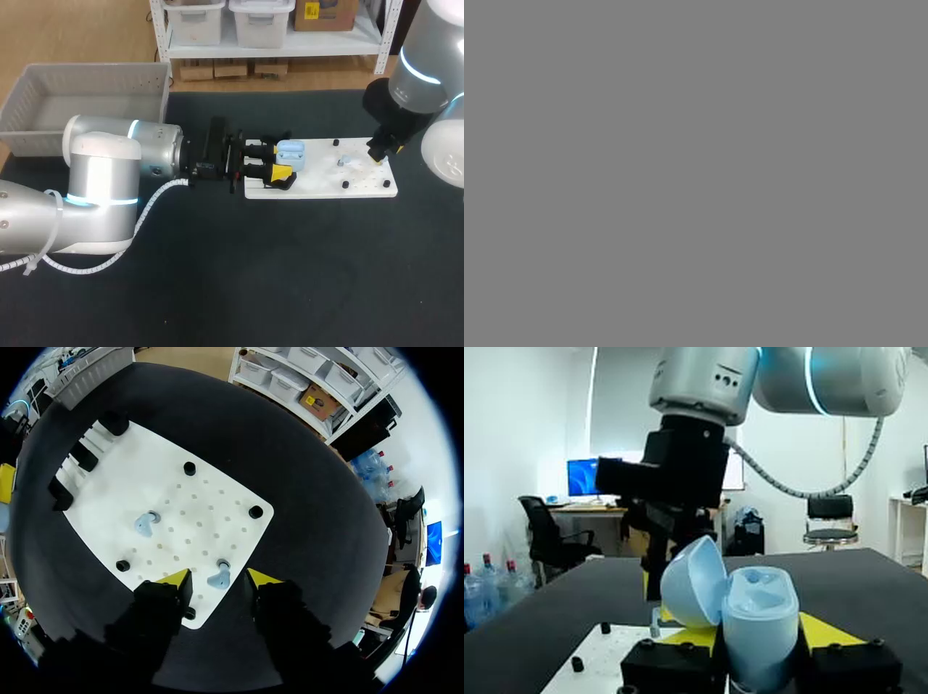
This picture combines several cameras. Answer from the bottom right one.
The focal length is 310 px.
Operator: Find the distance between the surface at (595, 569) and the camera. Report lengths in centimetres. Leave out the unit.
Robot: 61.7
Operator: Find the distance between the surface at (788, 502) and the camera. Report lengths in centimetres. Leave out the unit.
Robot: 268.4
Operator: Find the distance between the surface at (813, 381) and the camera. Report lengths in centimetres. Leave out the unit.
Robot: 25.2
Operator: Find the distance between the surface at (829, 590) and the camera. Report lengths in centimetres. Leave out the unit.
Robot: 42.7
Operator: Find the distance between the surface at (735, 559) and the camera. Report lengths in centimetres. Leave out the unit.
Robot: 66.8
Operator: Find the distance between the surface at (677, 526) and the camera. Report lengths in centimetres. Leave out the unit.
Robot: 27.0
